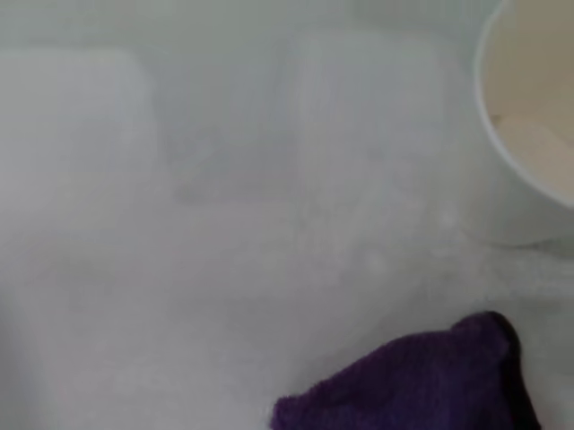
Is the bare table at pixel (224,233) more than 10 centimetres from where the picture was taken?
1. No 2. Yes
2.
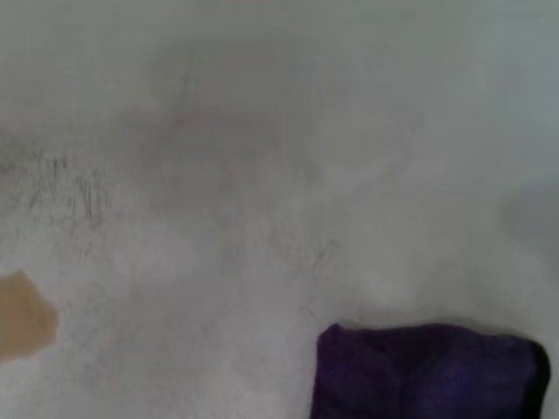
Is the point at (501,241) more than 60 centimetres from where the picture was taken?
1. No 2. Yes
1.
